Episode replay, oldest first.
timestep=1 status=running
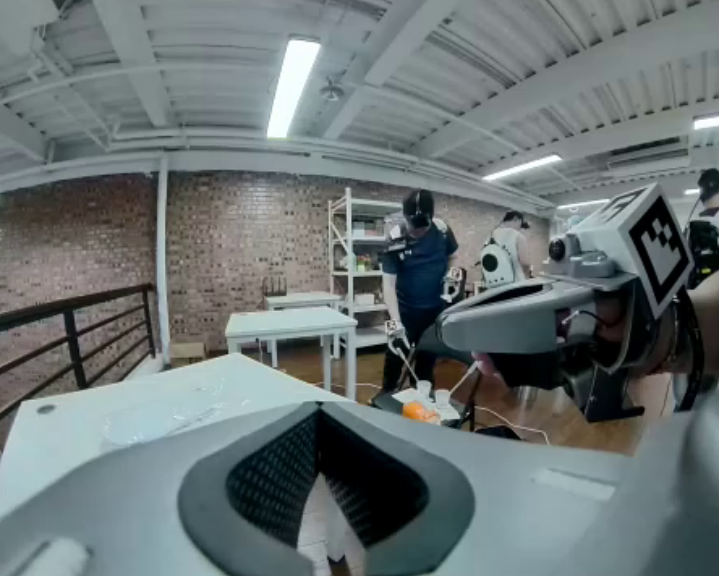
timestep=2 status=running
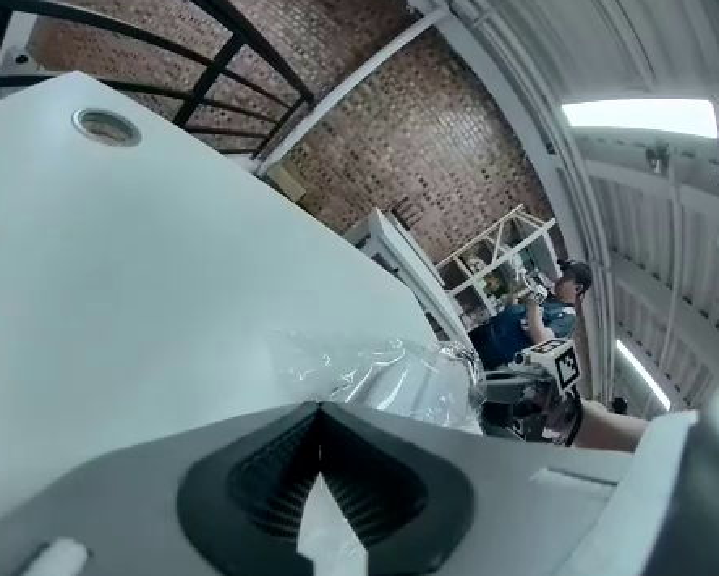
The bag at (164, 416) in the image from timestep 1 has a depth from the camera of 0.45 metres.
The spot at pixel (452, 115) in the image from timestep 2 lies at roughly 2.20 metres from the camera.
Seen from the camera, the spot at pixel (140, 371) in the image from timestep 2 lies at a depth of 0.08 metres.
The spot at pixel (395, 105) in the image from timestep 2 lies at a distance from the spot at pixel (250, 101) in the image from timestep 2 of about 1.55 metres.
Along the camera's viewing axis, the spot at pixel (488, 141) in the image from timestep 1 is 3.16 metres out.
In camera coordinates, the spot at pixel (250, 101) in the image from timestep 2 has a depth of 2.05 metres.
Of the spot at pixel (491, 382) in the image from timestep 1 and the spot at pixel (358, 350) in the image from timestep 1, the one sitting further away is the spot at pixel (358, 350) in the image from timestep 1.
